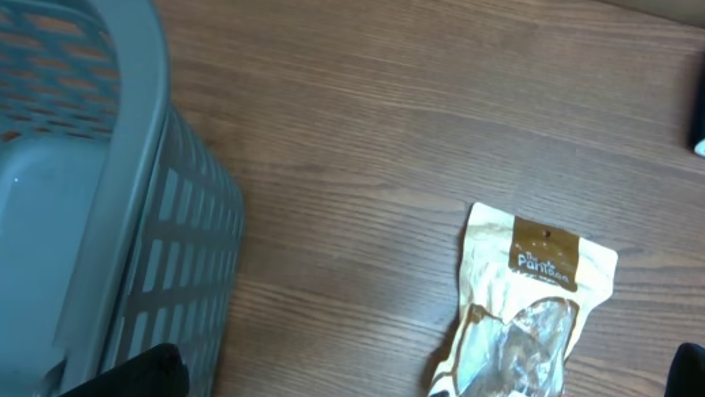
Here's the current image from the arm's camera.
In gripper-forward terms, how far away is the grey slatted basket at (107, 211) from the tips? 6.8 centimeters
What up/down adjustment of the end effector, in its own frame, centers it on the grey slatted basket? up by 0.5 centimeters
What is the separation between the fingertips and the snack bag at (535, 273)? 34.0 centimeters
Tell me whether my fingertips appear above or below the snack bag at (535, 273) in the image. below
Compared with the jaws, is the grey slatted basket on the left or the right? left
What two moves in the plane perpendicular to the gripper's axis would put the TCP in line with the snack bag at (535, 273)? right by 12.2 centimeters, then down by 15.8 centimeters
